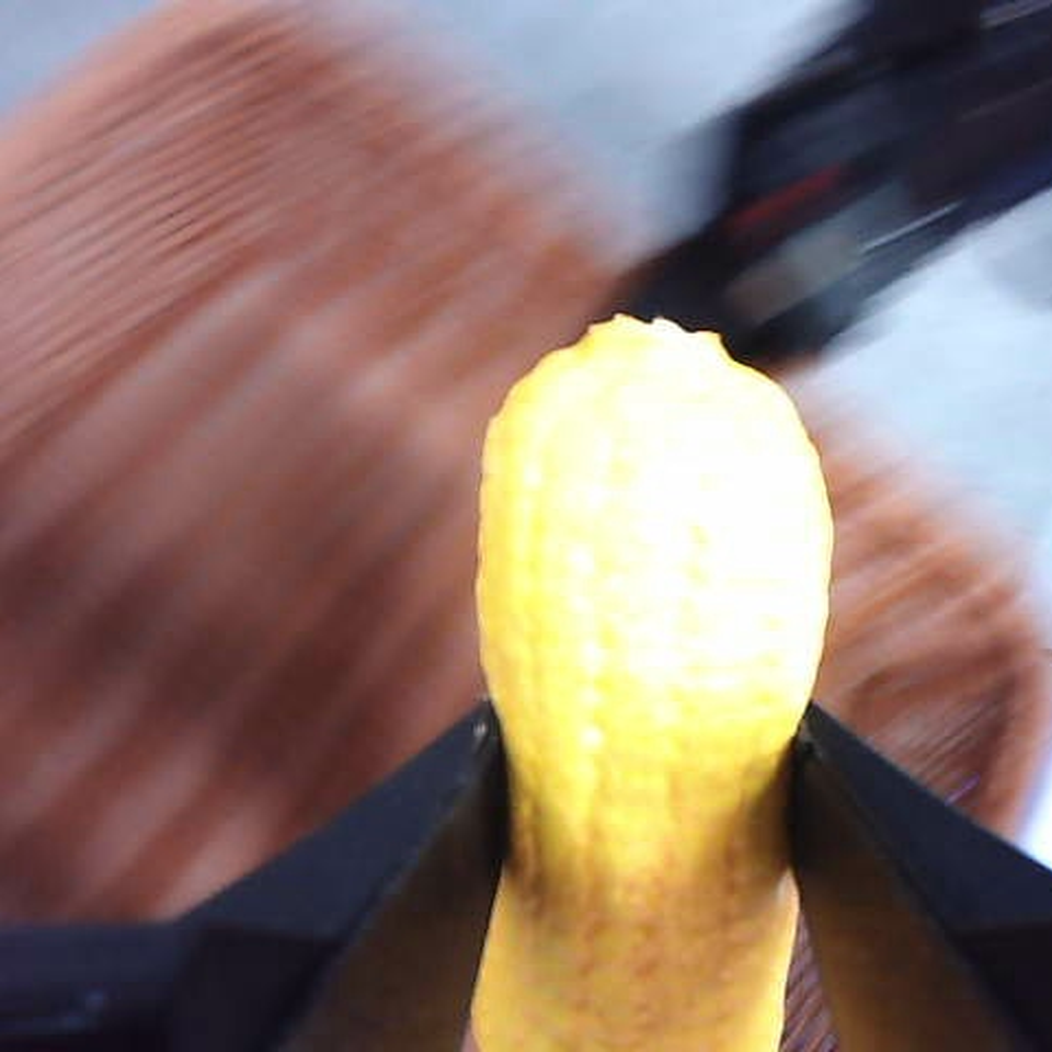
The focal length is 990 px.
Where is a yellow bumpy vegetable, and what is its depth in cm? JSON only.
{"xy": [656, 535], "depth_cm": 10.3}
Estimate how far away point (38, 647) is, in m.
0.26
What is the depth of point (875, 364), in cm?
40.5
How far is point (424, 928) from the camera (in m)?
0.06
